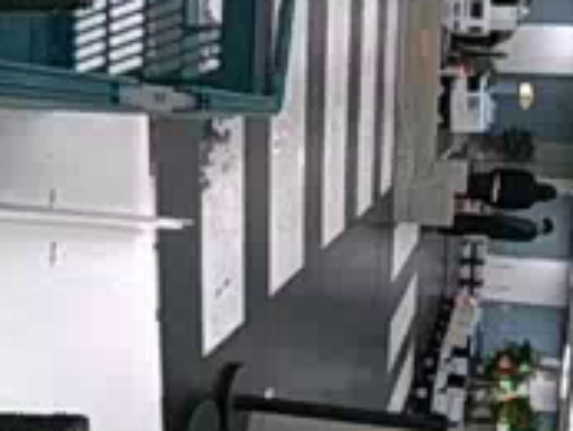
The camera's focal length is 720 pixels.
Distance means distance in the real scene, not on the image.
(1) Measure the straight-line distance from point (283, 286) to point (511, 144). Roughly is fine.
Solution: Approximately 9.3 metres.
(2) Which sits further from the lens, point (296, 323) or point (177, 184)?
Solution: The more distant is point (296, 323).
(3) How far into the scene is point (511, 144), counting from the camera? Roughly is fine.
Solution: It's 11.9 metres away.
(4) Of point (422, 134) and point (213, 402), which sits deeper in the scene?
Solution: My answer is point (422, 134).
(5) Give me the direct distance from point (296, 323) to point (213, 402). Roughly is fine.
Solution: ~1.2 metres
(6) How far back from the lens is point (177, 256)? Roughly is fine.
Solution: Looks like 2.4 metres.
(7) Report the depth value at point (283, 286). Roughly is fine.
Solution: Around 3.6 metres.
